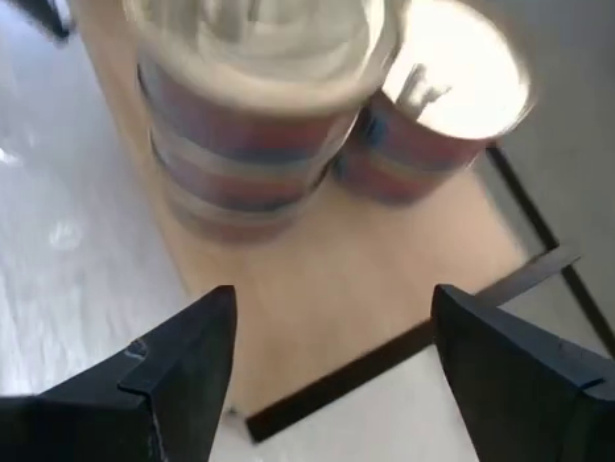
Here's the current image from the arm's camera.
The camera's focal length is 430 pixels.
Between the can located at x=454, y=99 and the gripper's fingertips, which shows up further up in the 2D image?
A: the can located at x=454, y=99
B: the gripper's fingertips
A
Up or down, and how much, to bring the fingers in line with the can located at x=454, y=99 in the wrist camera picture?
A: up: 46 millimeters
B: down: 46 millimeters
A
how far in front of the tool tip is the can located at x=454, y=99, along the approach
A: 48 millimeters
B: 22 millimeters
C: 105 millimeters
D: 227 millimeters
C
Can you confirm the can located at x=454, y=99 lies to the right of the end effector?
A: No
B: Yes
B
